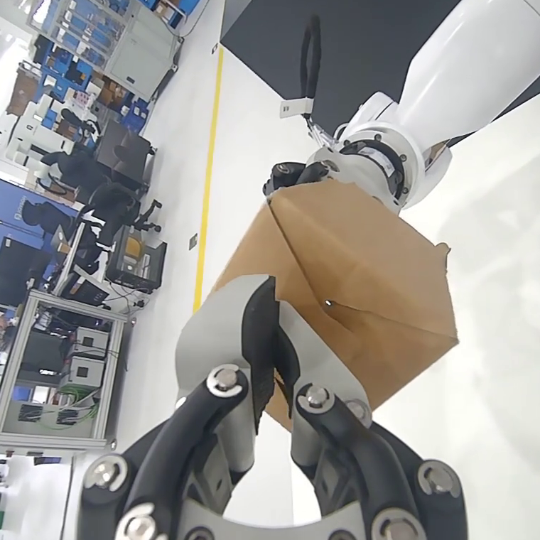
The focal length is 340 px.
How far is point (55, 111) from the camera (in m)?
4.135
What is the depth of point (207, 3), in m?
4.813
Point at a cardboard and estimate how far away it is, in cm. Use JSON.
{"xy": [355, 271], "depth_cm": 15.0}
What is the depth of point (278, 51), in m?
0.899
